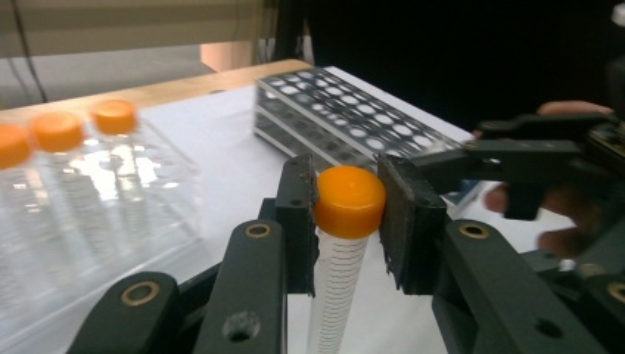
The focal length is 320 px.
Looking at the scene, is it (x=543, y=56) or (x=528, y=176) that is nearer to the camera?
(x=528, y=176)

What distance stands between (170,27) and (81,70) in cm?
82.9

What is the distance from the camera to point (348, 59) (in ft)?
4.47

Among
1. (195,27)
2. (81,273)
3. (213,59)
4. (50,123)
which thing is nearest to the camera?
(50,123)

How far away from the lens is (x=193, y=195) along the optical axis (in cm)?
23.2

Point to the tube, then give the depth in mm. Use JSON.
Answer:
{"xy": [335, 280], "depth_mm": 103}

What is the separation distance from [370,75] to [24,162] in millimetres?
1285

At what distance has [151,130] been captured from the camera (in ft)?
0.80

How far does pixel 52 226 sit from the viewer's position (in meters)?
0.17

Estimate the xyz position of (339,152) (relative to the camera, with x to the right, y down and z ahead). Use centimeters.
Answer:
(2.7, -2.5, 31.8)

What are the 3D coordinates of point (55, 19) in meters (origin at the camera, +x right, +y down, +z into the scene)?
(-0.939, -0.575, 1.161)

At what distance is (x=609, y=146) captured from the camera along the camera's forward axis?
0.462 feet

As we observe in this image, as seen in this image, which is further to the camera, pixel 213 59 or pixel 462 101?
pixel 213 59

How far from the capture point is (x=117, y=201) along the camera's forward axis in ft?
0.63

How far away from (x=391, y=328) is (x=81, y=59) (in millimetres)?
2433

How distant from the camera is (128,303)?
0.180 ft

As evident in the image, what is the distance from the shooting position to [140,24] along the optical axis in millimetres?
1357

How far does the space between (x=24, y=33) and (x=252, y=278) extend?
5.105ft
